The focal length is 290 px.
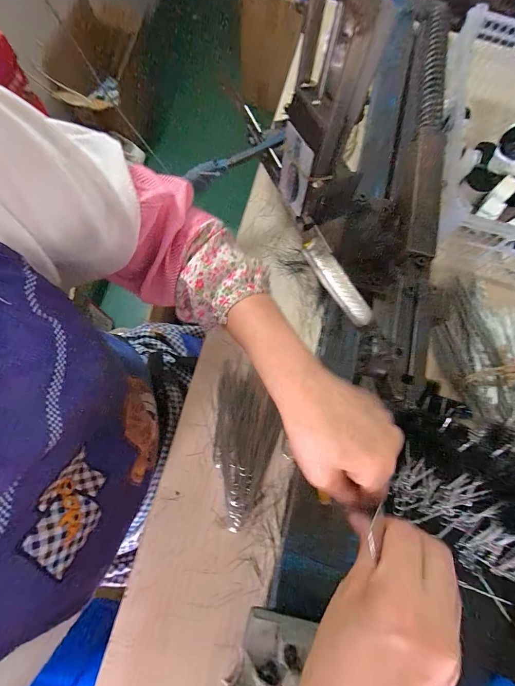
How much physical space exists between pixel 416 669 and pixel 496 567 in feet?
0.98

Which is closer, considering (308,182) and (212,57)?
(308,182)

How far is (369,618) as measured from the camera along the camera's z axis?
14.6 cm

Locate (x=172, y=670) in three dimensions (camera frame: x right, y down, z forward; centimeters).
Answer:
(-9.3, 36.1, 31.1)

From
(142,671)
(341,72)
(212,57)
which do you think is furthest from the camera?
(212,57)

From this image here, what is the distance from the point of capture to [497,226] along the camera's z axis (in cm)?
36.3

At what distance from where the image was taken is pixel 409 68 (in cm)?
56.9

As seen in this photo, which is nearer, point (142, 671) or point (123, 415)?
point (123, 415)

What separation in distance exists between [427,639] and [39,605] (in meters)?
0.22

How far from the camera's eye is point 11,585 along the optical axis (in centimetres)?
16.4

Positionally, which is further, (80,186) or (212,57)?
(212,57)

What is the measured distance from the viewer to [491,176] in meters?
0.45

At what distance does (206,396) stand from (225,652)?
0.28 m

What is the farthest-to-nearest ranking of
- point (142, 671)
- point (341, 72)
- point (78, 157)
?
point (142, 671)
point (341, 72)
point (78, 157)

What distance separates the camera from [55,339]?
182mm

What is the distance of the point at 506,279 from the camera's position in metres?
0.44

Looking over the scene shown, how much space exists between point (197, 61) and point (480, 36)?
442mm

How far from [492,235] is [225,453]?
0.45 m

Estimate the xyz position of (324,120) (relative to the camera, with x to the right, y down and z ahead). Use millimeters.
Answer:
(75, -246, 331)

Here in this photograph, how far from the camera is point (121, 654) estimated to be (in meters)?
0.32

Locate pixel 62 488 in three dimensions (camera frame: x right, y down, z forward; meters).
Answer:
(-0.138, 0.104, 0.208)

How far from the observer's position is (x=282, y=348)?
22.6cm

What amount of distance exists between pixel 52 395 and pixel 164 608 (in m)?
0.32
